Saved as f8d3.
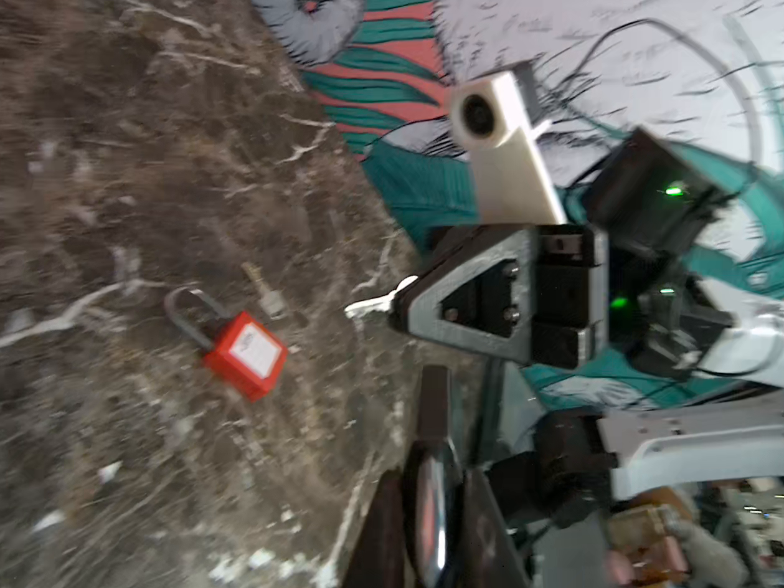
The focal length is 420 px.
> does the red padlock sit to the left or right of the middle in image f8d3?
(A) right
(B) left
(B)
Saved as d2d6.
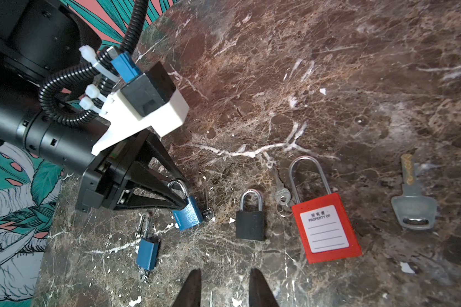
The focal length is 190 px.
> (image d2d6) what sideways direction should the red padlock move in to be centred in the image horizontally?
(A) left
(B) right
(A)
